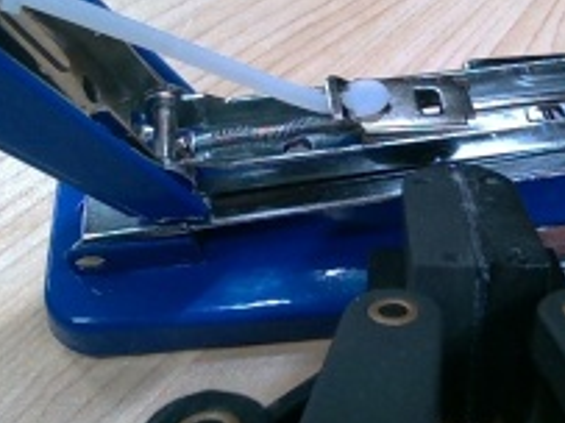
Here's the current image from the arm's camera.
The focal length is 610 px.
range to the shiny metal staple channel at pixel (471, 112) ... 0.099 meters.
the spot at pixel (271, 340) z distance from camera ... 0.112 meters.
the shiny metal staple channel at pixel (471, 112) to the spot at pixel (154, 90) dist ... 0.053 meters.
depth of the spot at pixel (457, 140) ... 0.097 meters.
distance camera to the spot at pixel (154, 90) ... 0.106 meters.
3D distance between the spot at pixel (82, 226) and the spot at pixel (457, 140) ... 0.065 meters.
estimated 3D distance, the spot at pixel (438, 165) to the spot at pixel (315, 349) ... 0.041 meters.
